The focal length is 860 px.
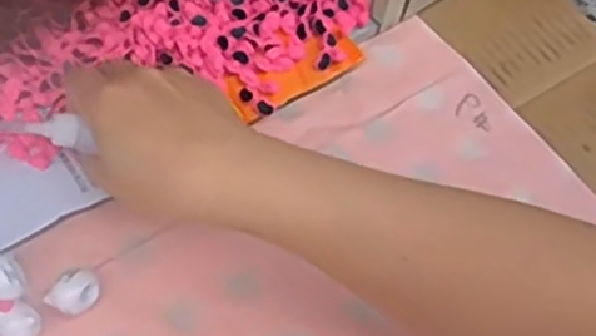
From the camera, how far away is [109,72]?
441mm

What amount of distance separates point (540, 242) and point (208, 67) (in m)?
0.220

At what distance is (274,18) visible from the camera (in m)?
0.527

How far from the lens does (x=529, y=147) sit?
0.532 meters

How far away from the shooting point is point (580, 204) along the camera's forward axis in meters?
0.512

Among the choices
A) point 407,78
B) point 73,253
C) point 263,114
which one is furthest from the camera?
point 407,78

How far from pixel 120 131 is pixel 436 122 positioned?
21.5 cm

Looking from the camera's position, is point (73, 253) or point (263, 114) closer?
point (73, 253)

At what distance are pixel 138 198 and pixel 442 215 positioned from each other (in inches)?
5.61

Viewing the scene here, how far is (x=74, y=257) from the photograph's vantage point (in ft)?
1.445

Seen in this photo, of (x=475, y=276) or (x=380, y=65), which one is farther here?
(x=380, y=65)

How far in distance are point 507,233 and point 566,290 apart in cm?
3.2

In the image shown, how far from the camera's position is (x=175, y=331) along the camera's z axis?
0.426 metres

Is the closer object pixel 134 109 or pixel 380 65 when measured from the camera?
pixel 134 109

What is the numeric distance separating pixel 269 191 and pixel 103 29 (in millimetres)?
177

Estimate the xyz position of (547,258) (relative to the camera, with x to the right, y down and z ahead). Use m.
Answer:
(0.103, 0.038, 0.373)

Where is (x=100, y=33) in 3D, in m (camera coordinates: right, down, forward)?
(-0.117, -0.080, 0.504)

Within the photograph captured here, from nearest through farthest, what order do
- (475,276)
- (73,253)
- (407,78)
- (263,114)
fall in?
(475,276)
(73,253)
(263,114)
(407,78)

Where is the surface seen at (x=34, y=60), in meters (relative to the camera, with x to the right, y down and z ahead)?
(-0.153, -0.062, 0.489)

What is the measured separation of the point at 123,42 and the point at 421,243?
224 millimetres

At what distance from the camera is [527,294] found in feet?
1.222

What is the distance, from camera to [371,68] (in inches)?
21.73

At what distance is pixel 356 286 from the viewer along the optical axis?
1.296ft
